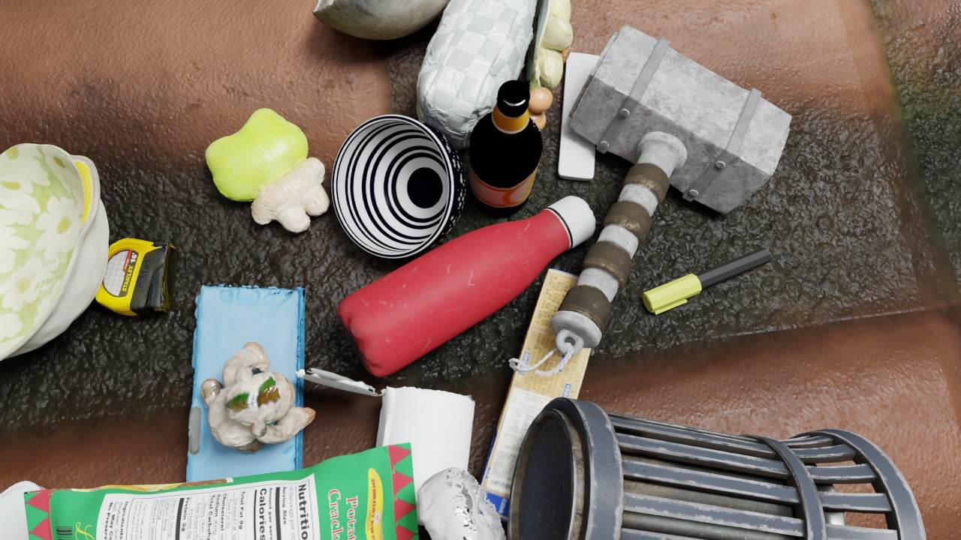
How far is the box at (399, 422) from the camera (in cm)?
54.3
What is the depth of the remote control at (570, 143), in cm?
66.3
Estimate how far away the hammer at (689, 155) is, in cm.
56.4
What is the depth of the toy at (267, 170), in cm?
62.3
